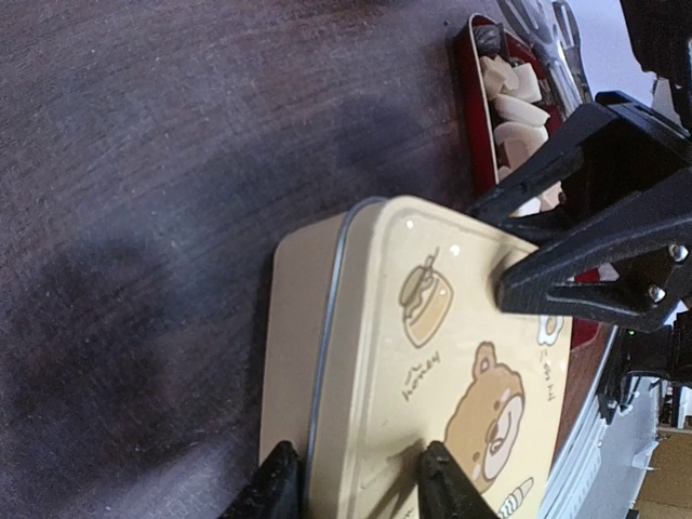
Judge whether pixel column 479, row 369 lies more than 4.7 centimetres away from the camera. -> yes
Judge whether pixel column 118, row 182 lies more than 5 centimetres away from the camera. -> yes
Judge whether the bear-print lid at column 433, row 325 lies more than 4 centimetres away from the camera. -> yes
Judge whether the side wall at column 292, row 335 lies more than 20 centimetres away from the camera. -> no
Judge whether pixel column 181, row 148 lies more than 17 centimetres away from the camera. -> no
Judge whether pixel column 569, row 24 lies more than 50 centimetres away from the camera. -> no
